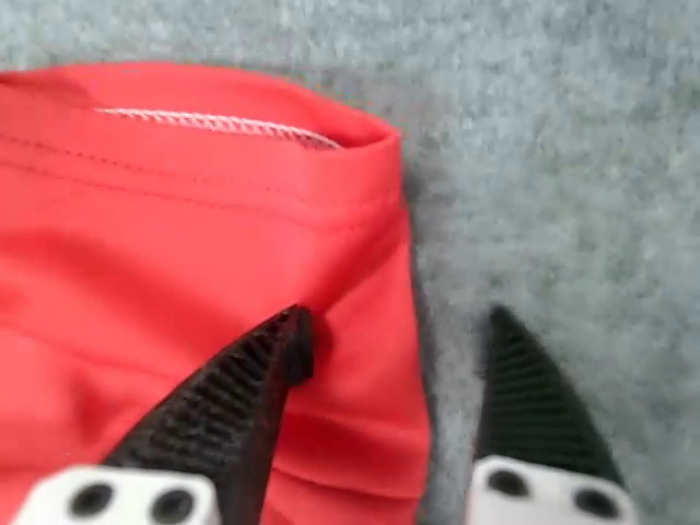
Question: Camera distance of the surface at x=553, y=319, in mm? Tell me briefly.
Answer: From where the picture was taken, the surface at x=553, y=319 is about 122 millimeters away.

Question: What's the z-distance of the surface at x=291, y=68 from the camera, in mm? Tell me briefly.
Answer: The distance between the lens and the surface at x=291, y=68 is 117 millimeters.

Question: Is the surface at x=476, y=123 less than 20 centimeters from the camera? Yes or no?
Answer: yes

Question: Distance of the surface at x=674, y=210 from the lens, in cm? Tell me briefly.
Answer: The camera sees the surface at x=674, y=210 at a depth of 11.6 centimeters.

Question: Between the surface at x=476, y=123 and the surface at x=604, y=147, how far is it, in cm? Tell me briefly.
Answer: The distance separating the surface at x=604, y=147 and the surface at x=476, y=123 is roughly 3.0 centimeters.

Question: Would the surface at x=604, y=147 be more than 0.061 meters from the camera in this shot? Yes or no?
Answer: yes

